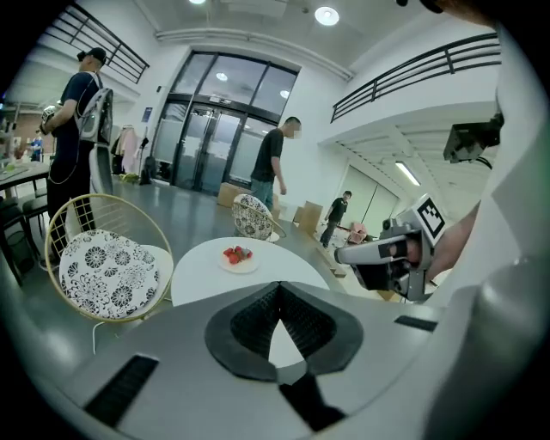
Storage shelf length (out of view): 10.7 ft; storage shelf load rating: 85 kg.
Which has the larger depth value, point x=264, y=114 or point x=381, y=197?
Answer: Point x=381, y=197
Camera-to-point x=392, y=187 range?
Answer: ~405 cm
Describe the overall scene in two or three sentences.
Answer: A wide-angle view shows a bright indoor space with high ceilings, white walls, black railings and tall dark-framed glass doors. A round white table holding a plate of red items stands near wire-framed chairs with black-and-white patterned cushions. Several people are standing or walking around, and gripper jaws are visible in the foreground.
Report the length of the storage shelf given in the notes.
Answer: 10.7 ft
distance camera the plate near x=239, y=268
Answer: ~37 cm
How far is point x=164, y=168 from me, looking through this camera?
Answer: ~286 cm
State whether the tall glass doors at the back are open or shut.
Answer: They appear shut.
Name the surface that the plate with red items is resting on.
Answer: A round white table.
